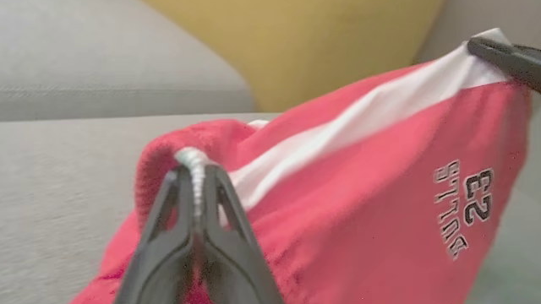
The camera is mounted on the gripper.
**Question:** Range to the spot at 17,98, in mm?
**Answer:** 424mm

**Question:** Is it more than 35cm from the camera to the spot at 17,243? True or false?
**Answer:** false

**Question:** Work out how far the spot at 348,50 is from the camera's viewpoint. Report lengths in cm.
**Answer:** 72.1cm

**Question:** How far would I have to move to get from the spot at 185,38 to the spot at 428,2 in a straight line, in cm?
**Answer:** 44.7cm

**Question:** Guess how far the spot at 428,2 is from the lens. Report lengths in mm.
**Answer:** 795mm

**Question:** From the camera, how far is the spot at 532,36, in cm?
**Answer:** 78.6cm

